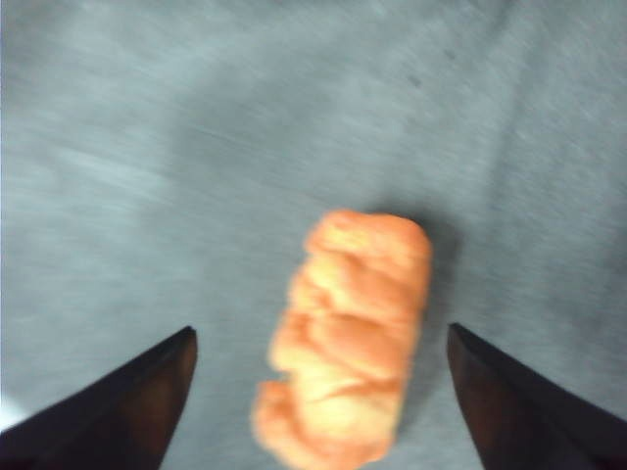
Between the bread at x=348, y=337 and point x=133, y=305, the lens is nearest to the bread at x=348, y=337.
